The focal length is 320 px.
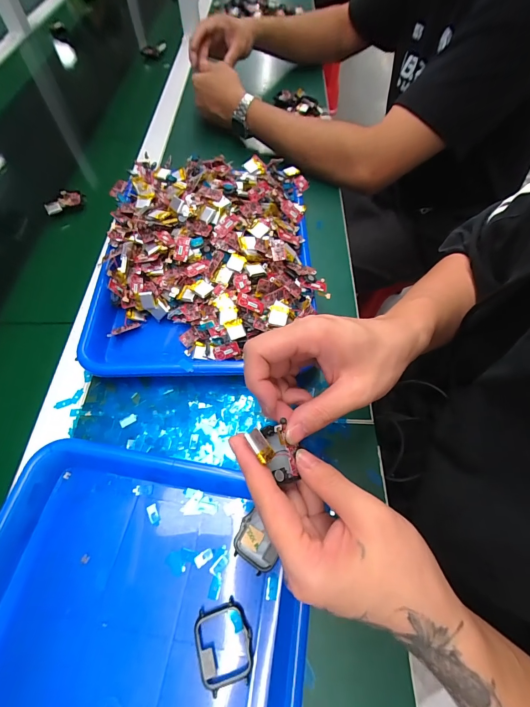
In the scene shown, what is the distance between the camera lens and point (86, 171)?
3.701 feet

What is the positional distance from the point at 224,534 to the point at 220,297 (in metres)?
0.225

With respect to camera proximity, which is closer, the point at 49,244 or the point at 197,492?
the point at 197,492

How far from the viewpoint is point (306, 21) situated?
65.8 centimetres

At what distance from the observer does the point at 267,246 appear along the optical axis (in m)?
0.355

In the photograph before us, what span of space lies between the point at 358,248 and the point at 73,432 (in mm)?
640

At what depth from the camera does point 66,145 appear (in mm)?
1084

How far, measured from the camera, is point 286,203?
0.404 metres

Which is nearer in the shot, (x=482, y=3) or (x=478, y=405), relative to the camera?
(x=478, y=405)

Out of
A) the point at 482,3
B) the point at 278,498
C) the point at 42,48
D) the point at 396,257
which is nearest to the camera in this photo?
the point at 278,498

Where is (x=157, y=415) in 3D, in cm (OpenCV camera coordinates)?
(-11.0, 6.3, 32.7)

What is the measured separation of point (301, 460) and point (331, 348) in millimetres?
77

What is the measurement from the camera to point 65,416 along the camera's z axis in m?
0.324

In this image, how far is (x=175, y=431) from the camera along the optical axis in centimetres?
31.7

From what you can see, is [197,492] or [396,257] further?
[396,257]

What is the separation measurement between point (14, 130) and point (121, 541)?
1400 mm

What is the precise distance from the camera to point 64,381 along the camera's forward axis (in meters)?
0.348

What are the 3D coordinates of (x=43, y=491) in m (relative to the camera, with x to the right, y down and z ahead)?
(-0.192, 0.119, 0.277)

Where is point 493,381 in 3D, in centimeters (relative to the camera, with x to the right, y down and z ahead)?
(19.7, 2.4, 27.5)

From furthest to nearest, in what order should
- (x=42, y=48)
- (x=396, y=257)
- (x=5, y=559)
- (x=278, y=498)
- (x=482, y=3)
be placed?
(x=42, y=48), (x=396, y=257), (x=482, y=3), (x=5, y=559), (x=278, y=498)

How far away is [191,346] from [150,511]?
0.164m

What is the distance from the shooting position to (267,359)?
207mm

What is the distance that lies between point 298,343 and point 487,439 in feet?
0.694
